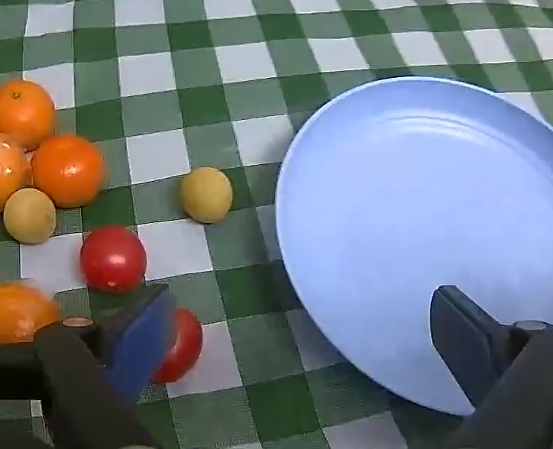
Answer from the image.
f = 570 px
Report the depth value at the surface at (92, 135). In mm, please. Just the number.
295
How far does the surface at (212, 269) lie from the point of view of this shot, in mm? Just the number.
266
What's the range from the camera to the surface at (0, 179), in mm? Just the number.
253
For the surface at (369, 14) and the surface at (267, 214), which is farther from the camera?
surface at (369, 14)
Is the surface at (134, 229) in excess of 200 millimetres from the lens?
yep
